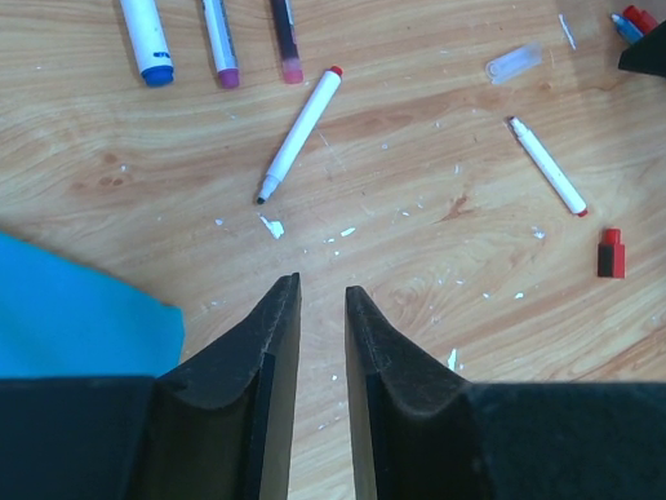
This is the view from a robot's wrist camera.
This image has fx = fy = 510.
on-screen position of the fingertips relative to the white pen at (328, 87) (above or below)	below
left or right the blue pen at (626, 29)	right
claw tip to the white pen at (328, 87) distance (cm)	15.1
